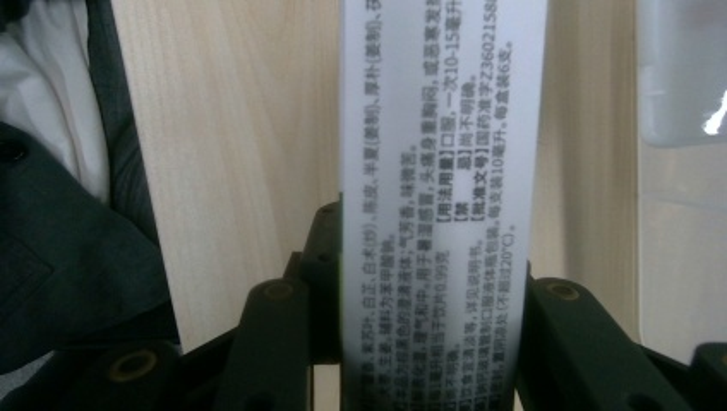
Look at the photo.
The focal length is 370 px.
Would you say pixel (515, 247) lies more than 40 millimeters from where the camera is? Return a boolean. Answer: True
At what distance from the camera does pixel (43, 274) appear? [millimetres] Reply in plain English. Answer: 234 millimeters.
How far apart are pixel (156, 76) and pixel (568, 307) in real space, point to point? [millimetres] Reply in plain English. Answer: About 170 millimeters apart.
From the camera, how far is pixel (156, 76)? [millimetres] Reply in plain English. Answer: Approximately 157 millimeters.
Estimate depth: pixel (568, 307). [millimetres] Reply in plain English. Answer: I'd estimate 68 millimeters.
Camera-to-pixel (395, 201) range? [millimetres] Reply in plain English. Answer: About 61 millimeters from the camera.
At what distance from the camera does pixel (486, 192) appear? [millimetres] Reply in plain English. Answer: 62 millimeters or so.
Pixel (554, 293) is less than 170 millimeters from camera, true? Return a boolean. Answer: True
